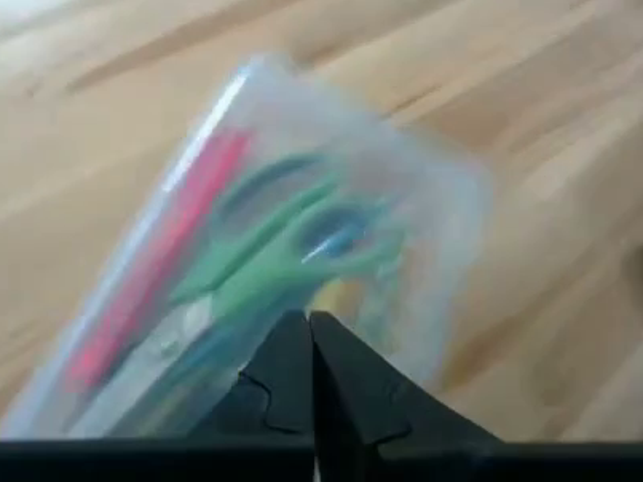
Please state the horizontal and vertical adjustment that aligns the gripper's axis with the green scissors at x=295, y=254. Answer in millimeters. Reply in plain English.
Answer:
The sideways and vertical offset from the gripper's axis to the green scissors at x=295, y=254 is 3 mm right and 31 mm down.
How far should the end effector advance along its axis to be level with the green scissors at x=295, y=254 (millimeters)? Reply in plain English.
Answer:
The forward offset of the green scissors at x=295, y=254 from the gripper's fingertips along the tool axis is 134 mm.
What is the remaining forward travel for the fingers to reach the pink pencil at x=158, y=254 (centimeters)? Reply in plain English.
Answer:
Measured along the approach axis, the fingertips are short of the pink pencil at x=158, y=254 by 12.0 cm.
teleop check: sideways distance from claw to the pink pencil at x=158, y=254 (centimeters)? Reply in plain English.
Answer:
Measured sideways from the fingers, the position of the pink pencil at x=158, y=254 is 5.9 cm left.
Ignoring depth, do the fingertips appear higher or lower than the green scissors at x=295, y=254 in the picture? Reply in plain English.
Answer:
In the picture, the fingertips appear lower than the green scissors at x=295, y=254.
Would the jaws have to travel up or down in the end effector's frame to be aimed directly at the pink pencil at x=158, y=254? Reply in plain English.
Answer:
In gripper coordinates, pointing straight at the pink pencil at x=158, y=254 requires the gripper to move down.
